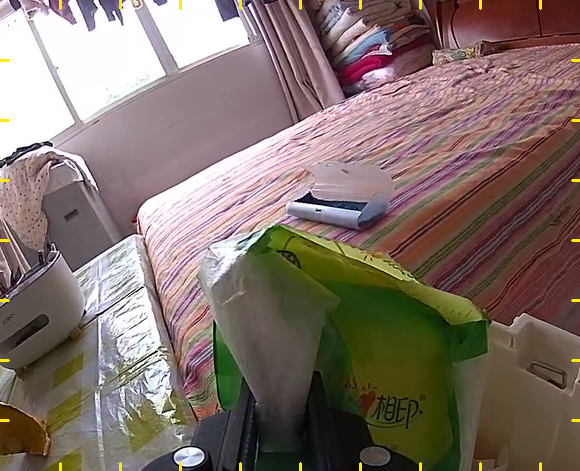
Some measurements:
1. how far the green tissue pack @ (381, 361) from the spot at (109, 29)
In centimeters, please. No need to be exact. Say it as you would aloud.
three hundred eight centimetres
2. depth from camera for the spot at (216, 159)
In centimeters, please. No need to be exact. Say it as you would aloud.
two hundred eighty-three centimetres
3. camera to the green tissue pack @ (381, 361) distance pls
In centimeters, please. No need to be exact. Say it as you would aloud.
eleven centimetres
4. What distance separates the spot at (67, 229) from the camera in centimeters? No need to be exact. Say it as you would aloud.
one hundred ninety-six centimetres
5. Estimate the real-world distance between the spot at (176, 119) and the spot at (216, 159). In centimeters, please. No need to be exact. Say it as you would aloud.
forty-two centimetres
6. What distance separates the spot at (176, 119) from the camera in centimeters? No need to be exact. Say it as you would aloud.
two hundred sixty-seven centimetres
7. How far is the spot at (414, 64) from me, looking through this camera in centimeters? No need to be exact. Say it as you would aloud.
two hundred thirty-one centimetres
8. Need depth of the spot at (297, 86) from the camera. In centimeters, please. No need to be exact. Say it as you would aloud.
two hundred eighty-one centimetres
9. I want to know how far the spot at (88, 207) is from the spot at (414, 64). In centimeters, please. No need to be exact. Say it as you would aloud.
two hundred twenty centimetres
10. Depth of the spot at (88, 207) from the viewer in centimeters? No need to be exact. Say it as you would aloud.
two hundred two centimetres
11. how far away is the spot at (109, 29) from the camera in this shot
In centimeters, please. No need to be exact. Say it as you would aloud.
two hundred thirty-eight centimetres
